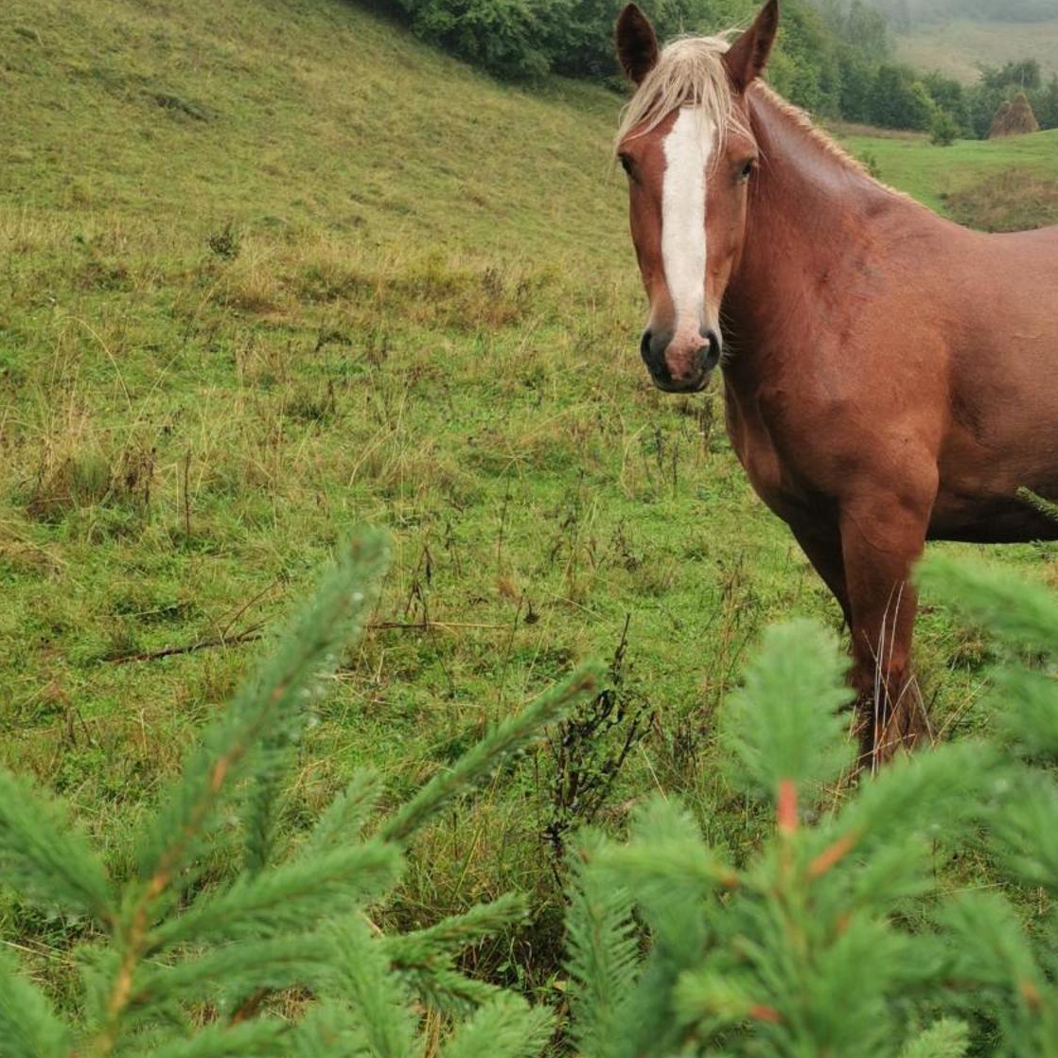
Q: how much further is the brown horse at (872,333) than the point at (819,978) from the cam
In metres, please. Just the number.
A: 1.61
Q: Which is further into the scene, the point at (798,688) or the point at (1023,450)?
A: point at (1023,450)
Q: Range to the point at (659,212) in metres? Just the number.
A: 2.01
